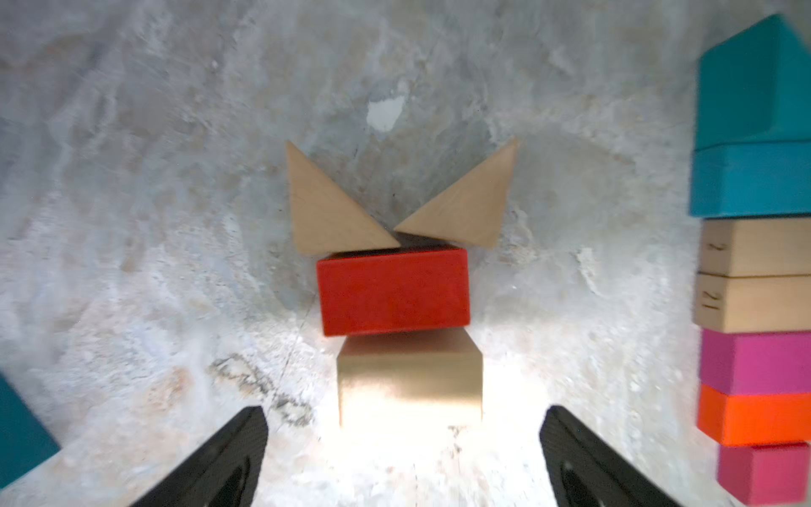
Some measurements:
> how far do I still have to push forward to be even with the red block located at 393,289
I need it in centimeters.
about 3.3 centimeters
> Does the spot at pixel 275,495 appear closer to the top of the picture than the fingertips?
no
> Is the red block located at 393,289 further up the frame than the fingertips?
yes
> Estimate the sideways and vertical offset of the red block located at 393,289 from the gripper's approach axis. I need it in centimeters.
left 0.3 centimeters, up 2.7 centimeters
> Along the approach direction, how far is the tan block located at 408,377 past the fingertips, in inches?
about 0.8 inches
